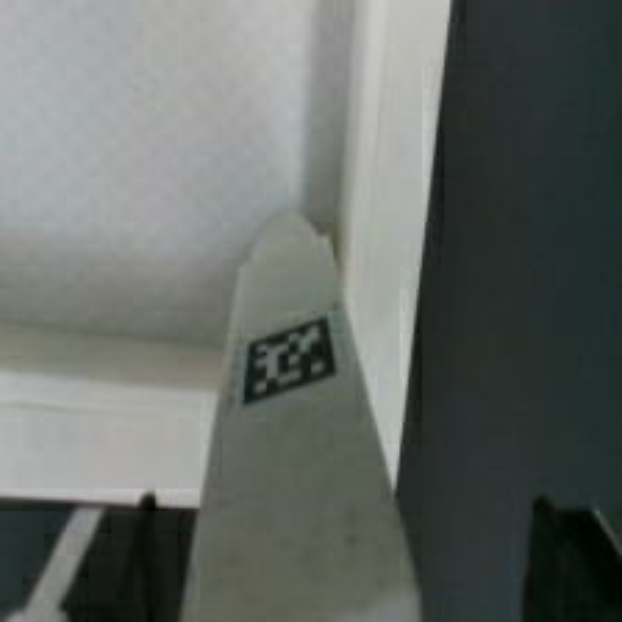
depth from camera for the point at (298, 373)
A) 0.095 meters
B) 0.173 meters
A
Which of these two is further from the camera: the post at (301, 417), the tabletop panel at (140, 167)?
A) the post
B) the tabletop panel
B
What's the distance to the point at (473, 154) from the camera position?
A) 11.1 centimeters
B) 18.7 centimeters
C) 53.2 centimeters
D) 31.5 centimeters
B
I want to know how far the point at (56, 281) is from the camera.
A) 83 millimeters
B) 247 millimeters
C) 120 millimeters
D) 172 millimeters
D
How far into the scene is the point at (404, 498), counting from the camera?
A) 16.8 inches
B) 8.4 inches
B
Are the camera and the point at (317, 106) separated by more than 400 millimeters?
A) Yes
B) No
B
